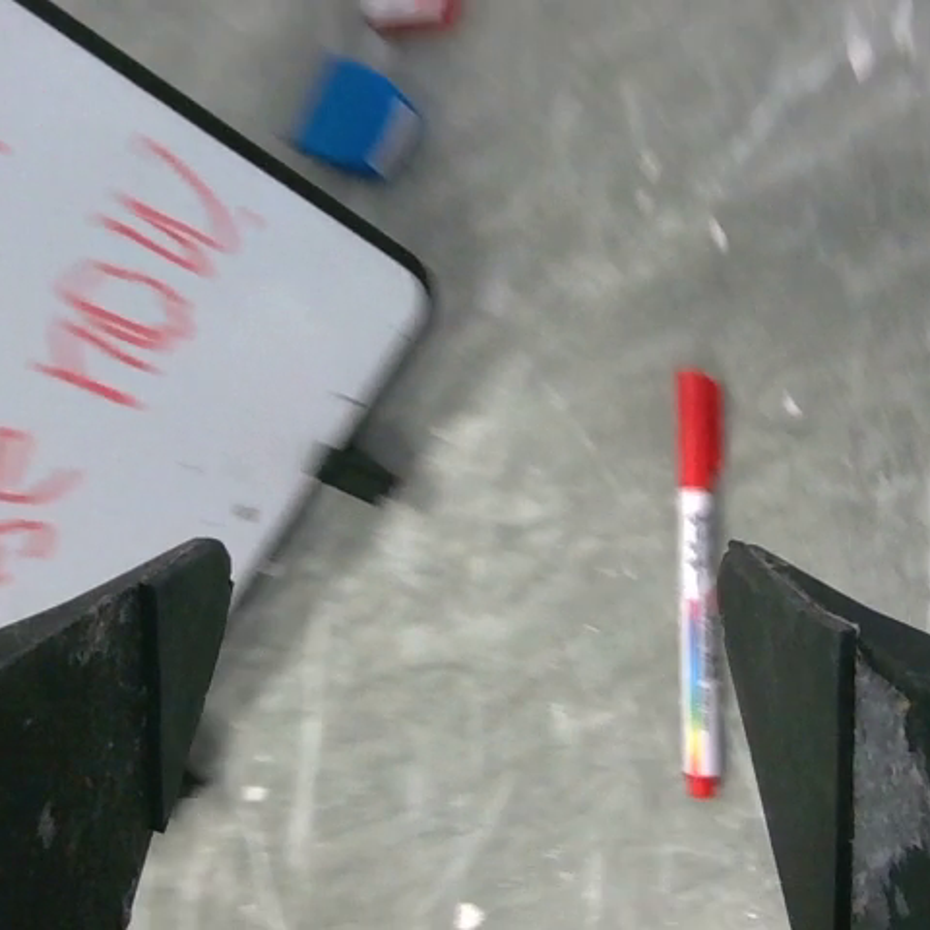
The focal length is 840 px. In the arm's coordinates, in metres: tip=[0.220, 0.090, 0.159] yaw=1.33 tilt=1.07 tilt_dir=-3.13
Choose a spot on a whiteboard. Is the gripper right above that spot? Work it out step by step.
Whiteboard: at (37, 320)
Spot straight below the gripper: (679, 576)
Offset right in the image ≈ -0.181 m
Offset up in the image ≈ 0.081 m
Image right, in the arm's axes = (cos(yaw), sin(yaw)) = (cos(1.33), sin(1.33)) = (0.238, 0.971)
Image up, in the arm's axes = (-sin(yaw), cos(yaw)) = (-0.971, 0.238)
Move = offset right × image right + offset up × image up = -0.181 × (0.238, 0.971) + 0.081 × (-0.971, 0.238) = (-0.122, -0.156) m
New position = tip + move = (0.220, 0.090) + (-0.122, -0.156) = (0.098, -0.066) m
Length of the move = √((-0.122)² + (-0.156)²) = 0.198 m
Lined up (within 0.02 m)? 0.198 ≥ 0.02, so no
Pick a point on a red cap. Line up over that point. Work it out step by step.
Red cap: at (694, 386)
Spot straight below the gripper: (679, 576)
Offset right in the image ≈ 0.008 m
Offset up in the image ≈ 0.065 m
Image right, in the arm's axes = (cos(yaw), sin(yaw)) = (cos(1.33), sin(1.33)) = (0.238, 0.971)
Image up, in the arm's axes = (-sin(yaw), cos(yaw)) = (-0.971, 0.238)
Move = offset right × image right + offset up × image up = 0.008 × (0.238, 0.971) + 0.065 × (-0.971, 0.238) = (-0.061, 0.023) m
New position = tip + move = (0.220, 0.090) + (-0.061, 0.023) = (0.159, 0.113) m
Length of the move = √((-0.061)² + 0.023²) = 0.065 m
Lined up before moving (within 0.02 m)? 0.065 ≥ 0.02, so no
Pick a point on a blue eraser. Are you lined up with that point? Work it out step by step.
Blue eraser: at (357, 130)
Spot straight below the gripper: (679, 576)
Offset right in the image ≈ -0.125 m
Offset up in the image ≈ 0.183 m
Image right, in the arm's axes = (cos(yaw), sin(yaw)) = (cos(1.33), sin(1.33)) = (0.238, 0.971)
Image up, in the arm's axes = (-sin(yaw), cos(yaw)) = (-0.971, 0.238)
Move = offset right × image right + offset up × image up = -0.125 × (0.238, 0.971) + 0.183 × (-0.971, 0.238) = (-0.207, -0.078) m
New position = tip + move = (0.220, 0.090) + (-0.207, -0.078) = (0.013, 0.012) m
Length of the move = √((-0.207)² + (-0.078)²) = 0.221 m
Lined up (within 0.02 m)? 0.221 ≥ 0.02, so no
